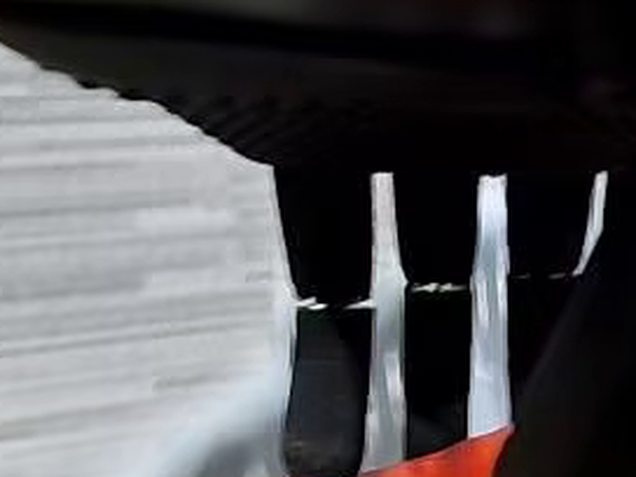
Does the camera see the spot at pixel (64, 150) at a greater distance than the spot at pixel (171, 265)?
Yes

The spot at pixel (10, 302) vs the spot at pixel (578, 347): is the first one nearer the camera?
No

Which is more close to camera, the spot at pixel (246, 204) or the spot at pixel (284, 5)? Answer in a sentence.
That would be the spot at pixel (284, 5).

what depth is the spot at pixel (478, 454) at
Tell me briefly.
Roughly 0.141 meters from the viewpoint.

